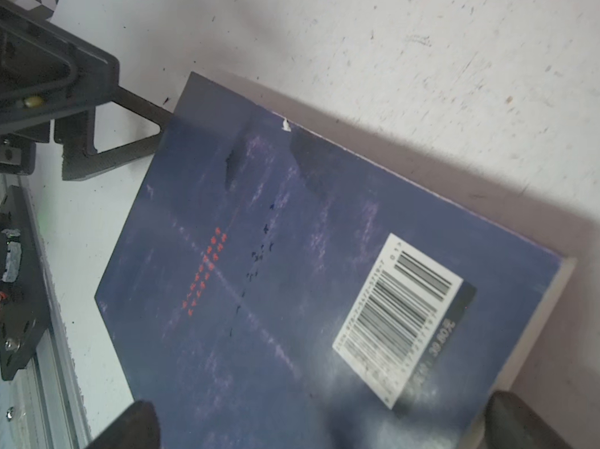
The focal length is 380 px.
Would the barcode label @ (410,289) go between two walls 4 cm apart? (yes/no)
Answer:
yes
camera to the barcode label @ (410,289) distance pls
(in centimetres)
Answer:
10.8 cm or so.
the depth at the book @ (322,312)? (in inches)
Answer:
Depth: 4.9 in.
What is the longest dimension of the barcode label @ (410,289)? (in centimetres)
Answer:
Roughly 3.8 cm.
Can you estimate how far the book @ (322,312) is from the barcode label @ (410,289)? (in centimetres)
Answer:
roughly 3.1 cm
